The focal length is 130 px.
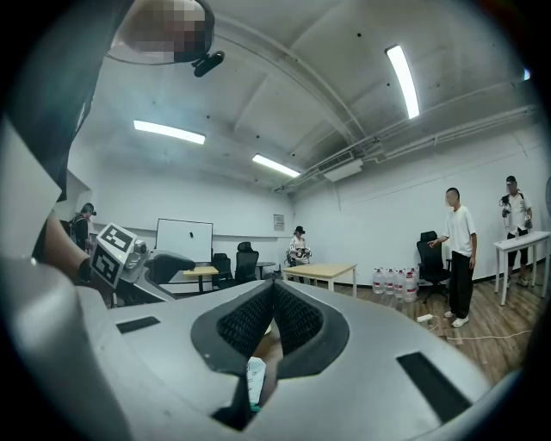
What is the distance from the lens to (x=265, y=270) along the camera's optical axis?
372.3cm

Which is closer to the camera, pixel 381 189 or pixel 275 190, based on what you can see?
pixel 381 189

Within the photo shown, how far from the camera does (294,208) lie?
191.11 inches

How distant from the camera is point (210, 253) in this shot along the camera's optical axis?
9.036 ft

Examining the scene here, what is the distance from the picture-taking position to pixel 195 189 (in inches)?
116.38

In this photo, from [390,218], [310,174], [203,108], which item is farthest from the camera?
[310,174]

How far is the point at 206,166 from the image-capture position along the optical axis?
305.5 centimetres

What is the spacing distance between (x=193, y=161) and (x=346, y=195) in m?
4.057

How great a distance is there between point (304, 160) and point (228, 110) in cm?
233.0

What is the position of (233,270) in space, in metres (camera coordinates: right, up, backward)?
(-1.100, -1.393, -3.240)

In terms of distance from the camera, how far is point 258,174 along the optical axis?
3723mm

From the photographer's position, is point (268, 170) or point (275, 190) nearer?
point (268, 170)

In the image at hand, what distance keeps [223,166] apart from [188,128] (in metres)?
1.259

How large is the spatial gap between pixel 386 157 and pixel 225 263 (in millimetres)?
4395

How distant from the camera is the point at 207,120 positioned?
2014 millimetres

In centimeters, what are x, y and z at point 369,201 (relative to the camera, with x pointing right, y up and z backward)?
(231.4, 38.5, -276.4)

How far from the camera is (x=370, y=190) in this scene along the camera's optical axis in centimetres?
275.9

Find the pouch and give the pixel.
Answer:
(256, 379)
